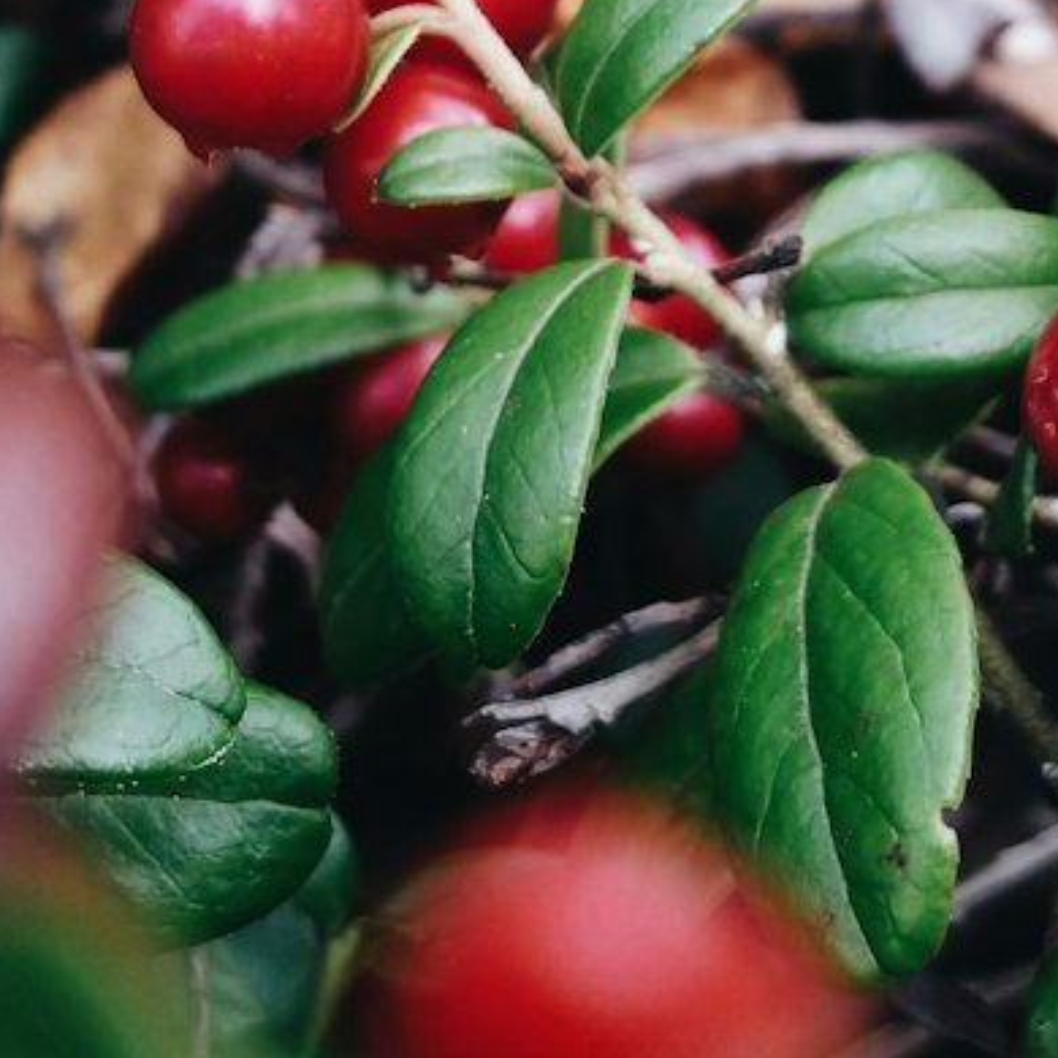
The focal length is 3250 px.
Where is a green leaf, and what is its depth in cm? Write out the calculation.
Location: (853, 712)
Edge pixels: (845, 476), (858, 969)
Apparent span = sqrt((858 - 845)**2 + (969 - 476)**2) = 493 px
True span ~ 1.5 cm
Depth = focal length * true span / apparent span = 3250 * 1.5 / 493 = 9.9 cm
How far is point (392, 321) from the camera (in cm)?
11.7
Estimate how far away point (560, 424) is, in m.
0.101
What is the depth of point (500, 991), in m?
0.068
